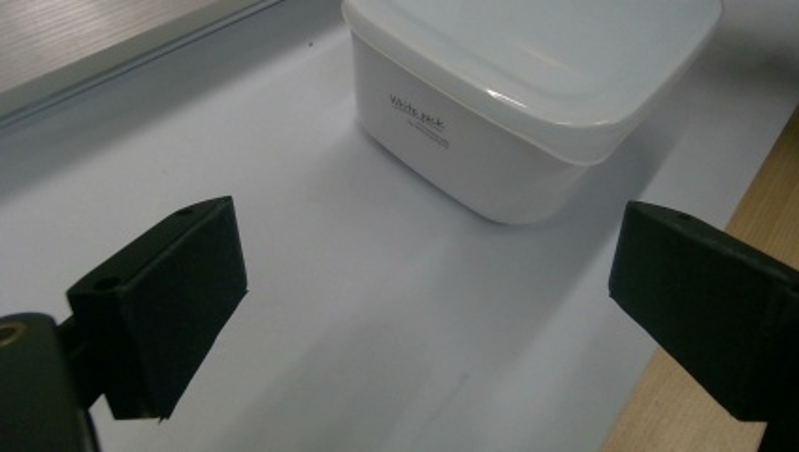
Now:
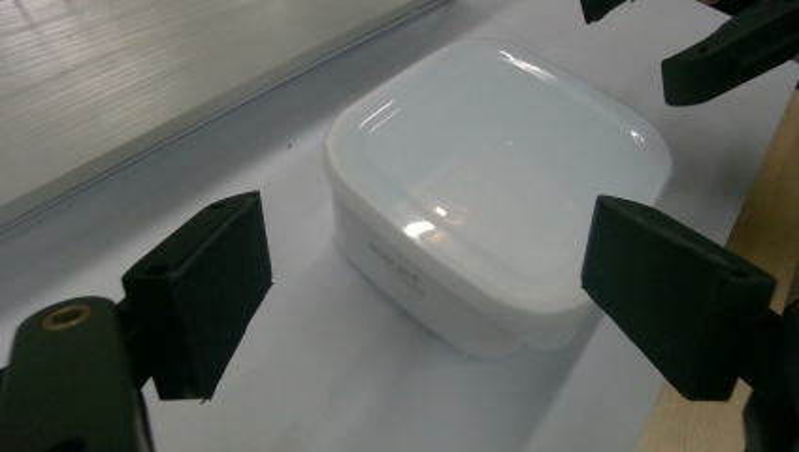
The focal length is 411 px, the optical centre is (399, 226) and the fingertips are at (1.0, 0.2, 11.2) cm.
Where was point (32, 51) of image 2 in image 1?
out of view
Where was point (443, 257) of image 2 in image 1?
[471, 77]
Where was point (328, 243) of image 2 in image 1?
[350, 127]
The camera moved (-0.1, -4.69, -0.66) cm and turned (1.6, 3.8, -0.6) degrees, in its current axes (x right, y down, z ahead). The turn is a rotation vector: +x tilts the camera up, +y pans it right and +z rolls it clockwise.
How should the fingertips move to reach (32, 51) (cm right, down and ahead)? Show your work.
Same point in image 1: out of view, so can't triangulate
Depth by eye ≈ 23.1 cm
Right of the camera ≈ -20.8 cm
Down from the camera ≈ -9.9 cm
Offset = (right, down, depth) - fingertips = (-20.8, -9.9, 23.1) - (1.0, 0.2, 11.2) = (-21.8, -10.1, 11.9) cm
Between the fingers? no
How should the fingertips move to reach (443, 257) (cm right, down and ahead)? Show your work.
Same point in image 1: (471, 77)
Lens distortion: small
Without the rotation = (471, 77) rotated by (-1.6, -3.8, 0.6) degrees = (444, 92)
Parallax in y = 92 - 257 = -165 px
Pixels from centre = 92 - 226 = -134 px
Depth = (focal length · move down - pixels from centre · move ahead) / parallax = (411 · (-4.69) - (-134) · (-0.66)) / (-165) = (-1927.59 - 88.44) / (-165) = -2016.03 / (-165) = 12.2 cm
Right of the camera = (x - centre x) · depth / focal length = (443 - 399) · 12.2 / 411 = 1.3 cm
Down from the camera = (y - centre y) · depth / focal length = (257 - 226) · 12.2 / 411 = 0.9 cm
Offset = (right, down, depth) - fingertips = (1.3, 0.9, 12.2) - (1.0, 0.2, 11.2) = (0.3, 0.7, 1.0) cm
Between the fingers? maybe
